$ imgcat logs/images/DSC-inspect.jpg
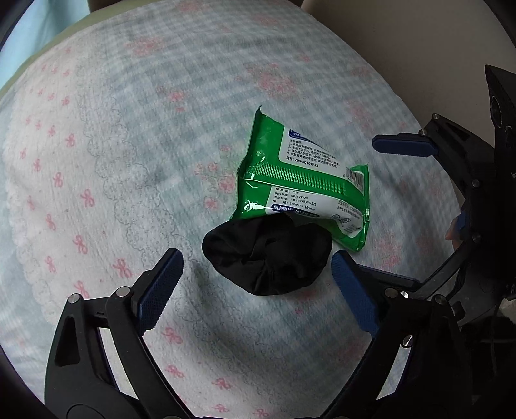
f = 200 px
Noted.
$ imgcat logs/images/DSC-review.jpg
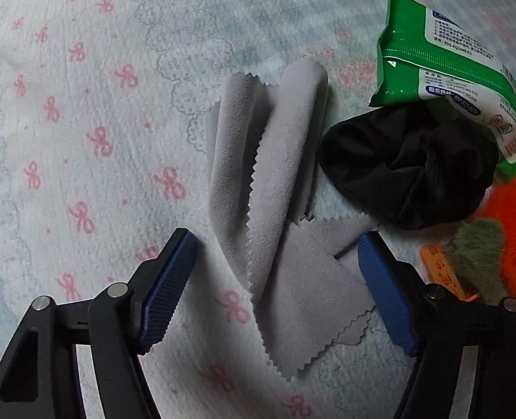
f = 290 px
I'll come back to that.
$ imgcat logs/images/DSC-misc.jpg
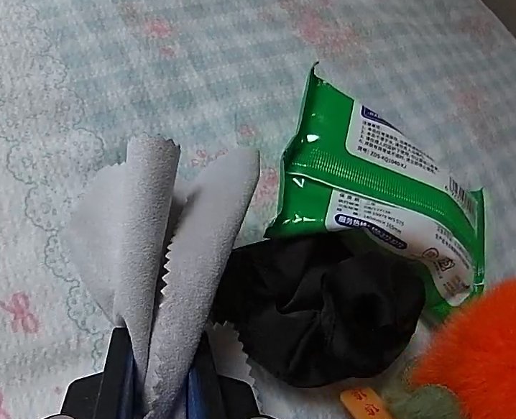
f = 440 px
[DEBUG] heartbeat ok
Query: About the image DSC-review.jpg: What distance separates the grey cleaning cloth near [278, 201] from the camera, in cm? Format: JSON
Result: {"result_cm": 11.1}
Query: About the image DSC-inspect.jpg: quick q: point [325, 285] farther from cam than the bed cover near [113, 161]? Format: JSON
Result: {"result": true}
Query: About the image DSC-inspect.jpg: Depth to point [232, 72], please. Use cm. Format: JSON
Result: {"result_cm": 16.7}
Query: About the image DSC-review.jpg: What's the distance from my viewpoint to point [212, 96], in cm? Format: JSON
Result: {"result_cm": 12.5}
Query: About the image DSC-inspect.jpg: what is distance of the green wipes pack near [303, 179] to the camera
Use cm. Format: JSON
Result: {"result_cm": 11.6}
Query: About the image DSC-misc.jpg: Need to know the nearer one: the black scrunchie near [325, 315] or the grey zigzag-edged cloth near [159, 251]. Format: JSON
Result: {"result": "grey zigzag-edged cloth"}
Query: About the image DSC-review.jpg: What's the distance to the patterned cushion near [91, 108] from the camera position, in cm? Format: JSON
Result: {"result_cm": 12.1}
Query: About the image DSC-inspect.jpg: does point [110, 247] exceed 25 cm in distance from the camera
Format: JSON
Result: {"result": false}
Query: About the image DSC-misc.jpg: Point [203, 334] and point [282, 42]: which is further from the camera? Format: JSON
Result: {"result": "point [282, 42]"}
